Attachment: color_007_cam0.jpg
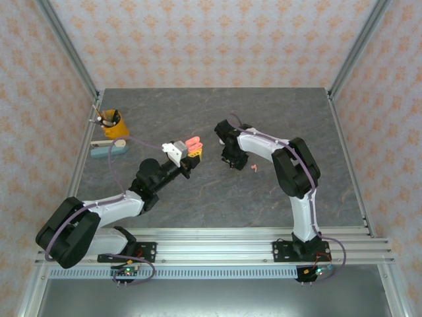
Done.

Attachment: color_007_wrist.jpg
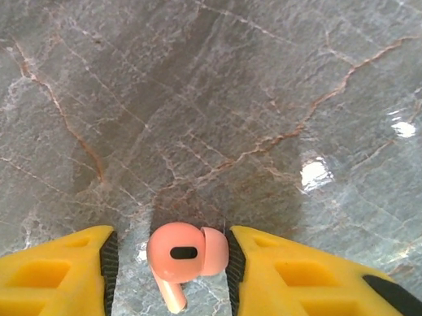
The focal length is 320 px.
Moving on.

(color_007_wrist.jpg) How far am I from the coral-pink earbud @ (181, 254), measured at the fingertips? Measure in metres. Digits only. 0.014
